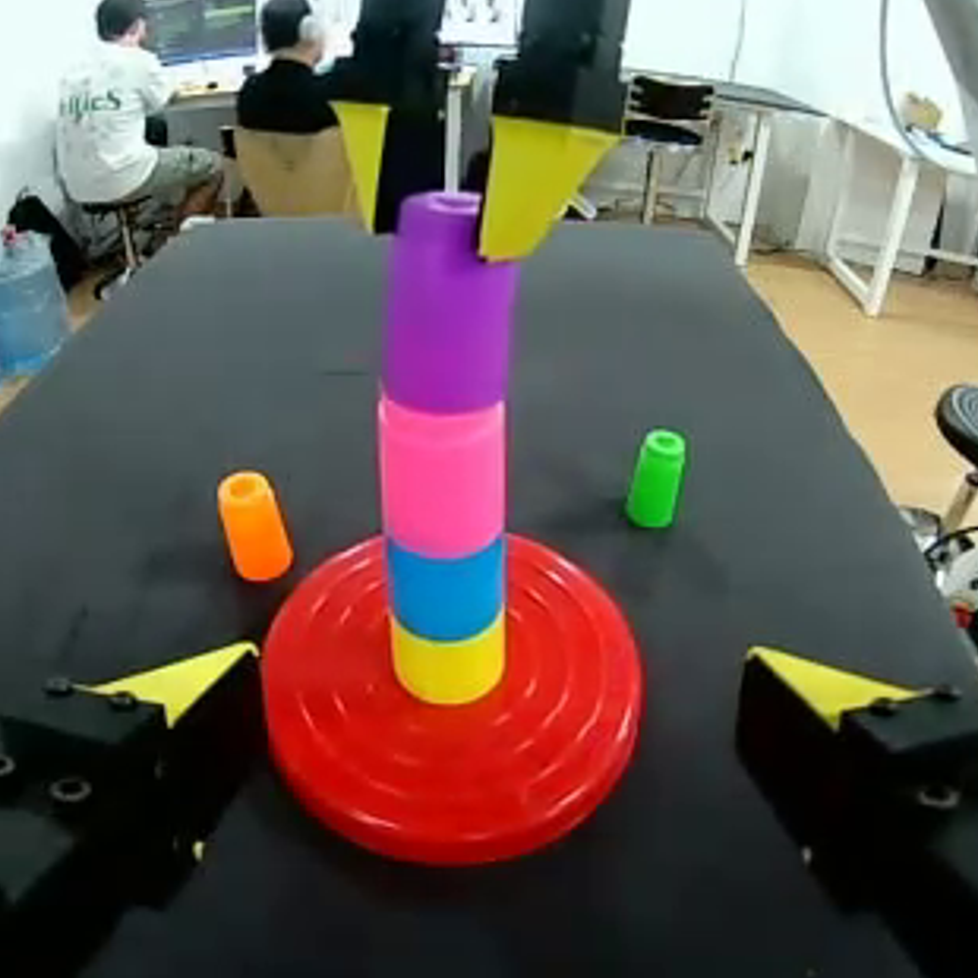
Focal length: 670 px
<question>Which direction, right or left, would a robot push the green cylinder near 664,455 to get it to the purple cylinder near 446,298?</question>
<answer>left</answer>
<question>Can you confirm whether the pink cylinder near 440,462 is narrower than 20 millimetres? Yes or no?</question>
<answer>no</answer>
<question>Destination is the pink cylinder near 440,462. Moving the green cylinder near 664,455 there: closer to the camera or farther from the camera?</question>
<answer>closer</answer>
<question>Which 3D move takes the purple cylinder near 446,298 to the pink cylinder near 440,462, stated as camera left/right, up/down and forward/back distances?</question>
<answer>4 millimetres to the left / 43 millimetres down / 23 millimetres forward</answer>
